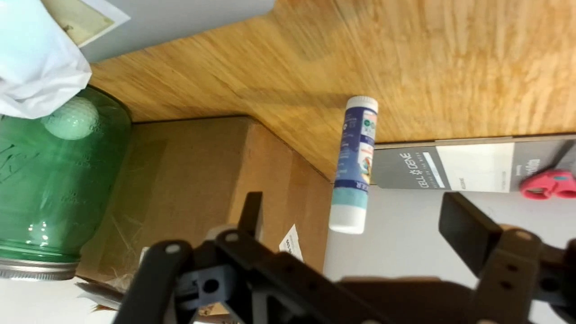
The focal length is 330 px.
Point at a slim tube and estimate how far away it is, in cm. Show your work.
Pixel: (354, 164)
Endpoints: (345, 233), (362, 96)
Size in pixels = sqrt((362 - 345)^2 + (233 - 96)^2) = 138 px
Actual size: about 9.3 cm
Depth = focal length * actual size / size in pixels = 330 * 9.3 / 138 = 22.2 cm
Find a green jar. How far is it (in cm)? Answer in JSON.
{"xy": [54, 180], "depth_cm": 27.1}
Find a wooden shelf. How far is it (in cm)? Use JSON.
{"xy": [450, 67], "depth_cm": 18.2}
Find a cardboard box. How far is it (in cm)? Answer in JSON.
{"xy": [193, 175], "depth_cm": 28.7}
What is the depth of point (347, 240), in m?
0.435
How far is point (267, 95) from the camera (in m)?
0.251
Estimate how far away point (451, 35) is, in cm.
16.0
